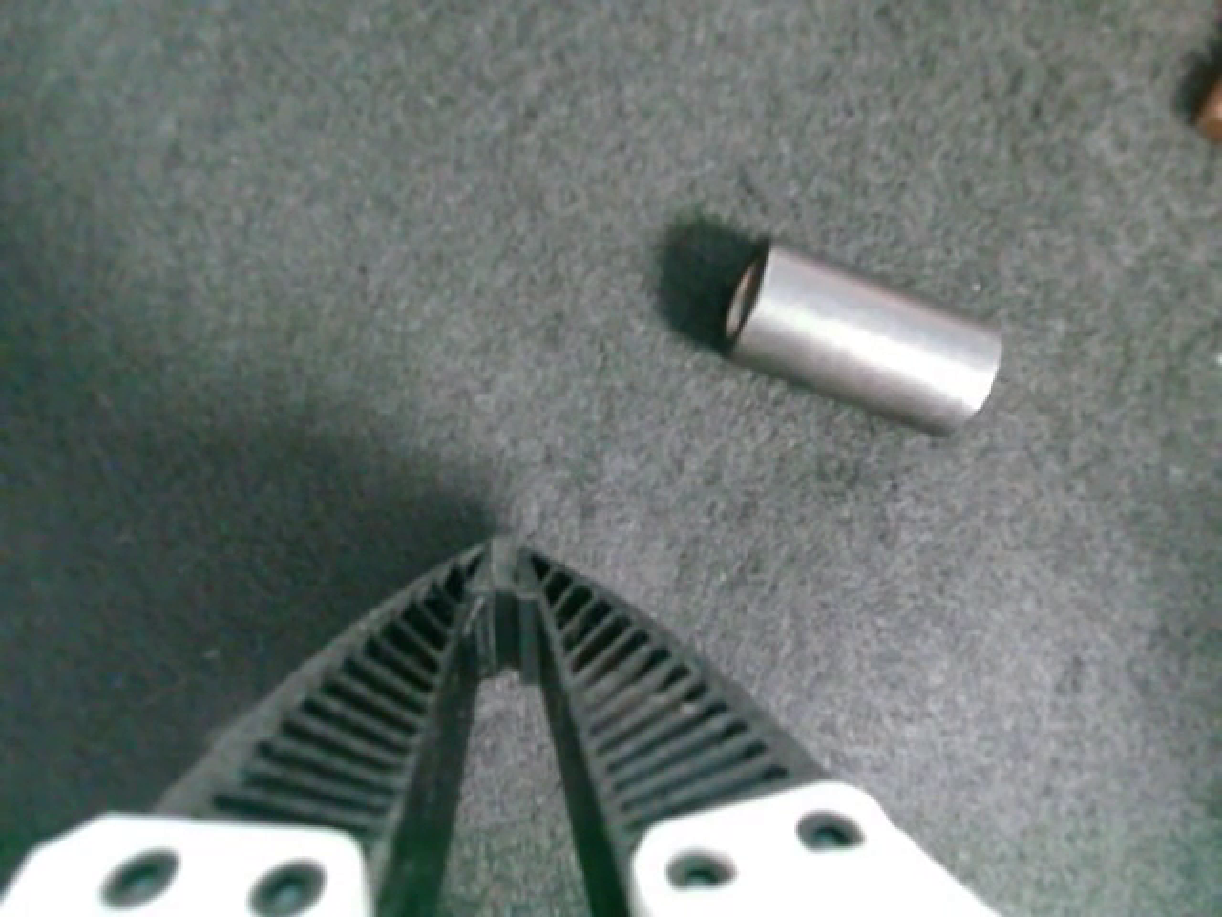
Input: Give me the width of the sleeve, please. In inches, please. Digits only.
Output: 0.6
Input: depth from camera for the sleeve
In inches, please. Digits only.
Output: 4.6
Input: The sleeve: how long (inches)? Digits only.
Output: 1.5
